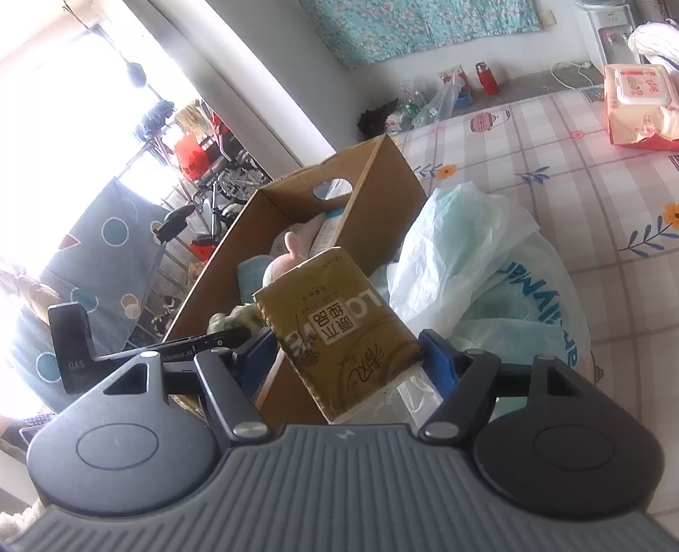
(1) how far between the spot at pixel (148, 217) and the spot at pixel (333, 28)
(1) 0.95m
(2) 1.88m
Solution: 2
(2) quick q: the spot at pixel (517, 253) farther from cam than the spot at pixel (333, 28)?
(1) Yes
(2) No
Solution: 2
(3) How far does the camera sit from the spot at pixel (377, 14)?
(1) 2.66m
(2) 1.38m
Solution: 2
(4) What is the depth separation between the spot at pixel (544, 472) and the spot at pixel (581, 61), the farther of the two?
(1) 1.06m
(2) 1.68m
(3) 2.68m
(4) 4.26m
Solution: 1
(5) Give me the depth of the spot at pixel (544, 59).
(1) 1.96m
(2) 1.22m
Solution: 2
